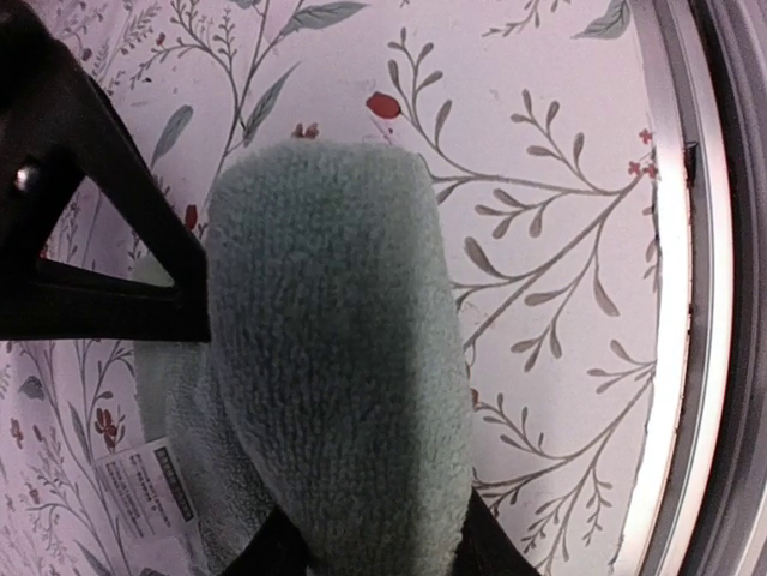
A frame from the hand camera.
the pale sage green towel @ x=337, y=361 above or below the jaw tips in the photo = above
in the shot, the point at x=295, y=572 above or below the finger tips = below
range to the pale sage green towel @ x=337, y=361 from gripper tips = 2.1 inches
